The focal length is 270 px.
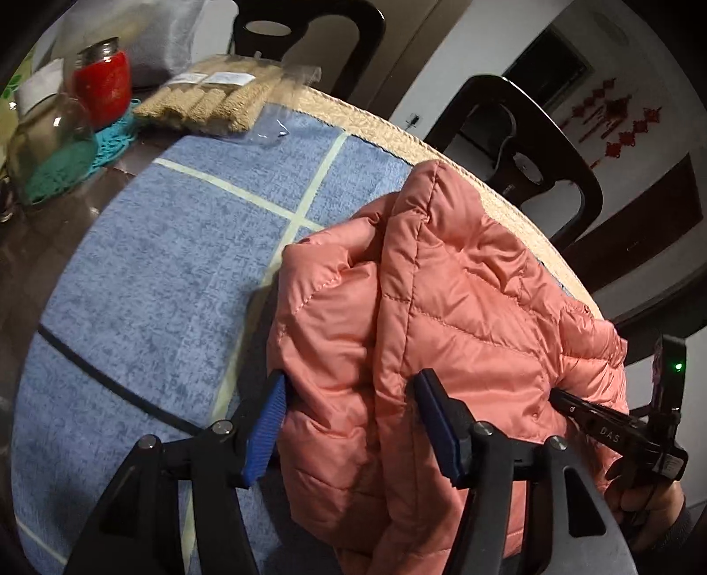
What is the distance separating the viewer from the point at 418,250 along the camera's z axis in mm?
133

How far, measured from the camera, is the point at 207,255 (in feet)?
0.496

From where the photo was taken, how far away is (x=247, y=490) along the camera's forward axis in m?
0.110

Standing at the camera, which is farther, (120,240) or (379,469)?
(120,240)

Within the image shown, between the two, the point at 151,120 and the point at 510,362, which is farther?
the point at 151,120

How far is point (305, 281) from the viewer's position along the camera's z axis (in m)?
0.119

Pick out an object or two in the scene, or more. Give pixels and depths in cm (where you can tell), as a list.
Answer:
- red jar (104, 80)
- salmon-pink quilted puffer jacket (441, 318): 12.4 cm
- glass jar (48, 150)

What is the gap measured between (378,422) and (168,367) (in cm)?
11.1

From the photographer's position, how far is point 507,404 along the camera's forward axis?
0.399 ft

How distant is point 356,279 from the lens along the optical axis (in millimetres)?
126

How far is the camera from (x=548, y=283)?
0.578ft

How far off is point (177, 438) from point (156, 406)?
0.020m

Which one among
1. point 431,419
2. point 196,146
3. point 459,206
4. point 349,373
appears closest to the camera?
point 431,419

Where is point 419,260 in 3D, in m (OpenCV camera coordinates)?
(0.034, -0.021, 0.130)

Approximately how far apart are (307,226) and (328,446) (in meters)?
0.147

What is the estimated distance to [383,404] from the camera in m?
0.107

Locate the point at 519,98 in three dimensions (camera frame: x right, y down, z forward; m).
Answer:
(0.290, -0.348, 0.294)

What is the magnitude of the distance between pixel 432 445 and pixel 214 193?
0.200 meters
